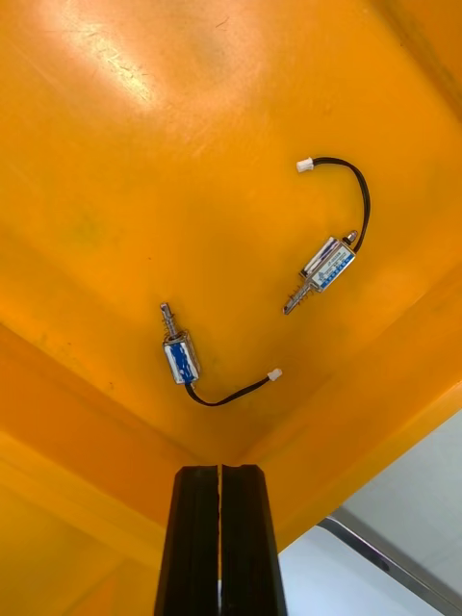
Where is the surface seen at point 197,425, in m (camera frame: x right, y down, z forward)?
(-0.017, 0.090, 0.266)

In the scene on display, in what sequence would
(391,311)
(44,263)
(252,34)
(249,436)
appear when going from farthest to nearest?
(249,436), (391,311), (44,263), (252,34)

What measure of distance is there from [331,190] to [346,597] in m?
0.358

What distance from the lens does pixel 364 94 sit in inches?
7.87

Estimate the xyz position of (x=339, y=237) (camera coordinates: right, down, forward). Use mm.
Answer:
(70, -37, 225)

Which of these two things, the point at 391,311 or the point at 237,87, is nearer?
the point at 237,87

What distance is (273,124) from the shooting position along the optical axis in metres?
0.203

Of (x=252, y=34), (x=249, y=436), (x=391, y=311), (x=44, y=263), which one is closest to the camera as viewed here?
(x=252, y=34)

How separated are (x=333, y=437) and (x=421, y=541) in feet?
0.632

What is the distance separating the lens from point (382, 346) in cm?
24.0

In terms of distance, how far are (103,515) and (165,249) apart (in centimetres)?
15.1

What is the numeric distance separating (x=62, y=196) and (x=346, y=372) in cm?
20.5

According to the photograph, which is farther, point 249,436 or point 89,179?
point 249,436

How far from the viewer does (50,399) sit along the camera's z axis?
0.220m

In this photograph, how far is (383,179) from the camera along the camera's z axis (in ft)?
0.706

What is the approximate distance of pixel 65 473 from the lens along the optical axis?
19.4cm

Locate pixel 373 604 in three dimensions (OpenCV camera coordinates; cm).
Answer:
(14.0, 28.3, 34.5)

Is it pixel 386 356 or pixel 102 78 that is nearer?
pixel 102 78

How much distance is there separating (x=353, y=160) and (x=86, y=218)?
0.505ft

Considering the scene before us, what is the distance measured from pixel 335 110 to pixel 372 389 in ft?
0.522

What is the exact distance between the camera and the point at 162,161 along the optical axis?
0.675 feet

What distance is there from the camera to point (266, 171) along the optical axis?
0.211 metres

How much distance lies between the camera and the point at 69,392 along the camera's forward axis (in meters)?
0.234
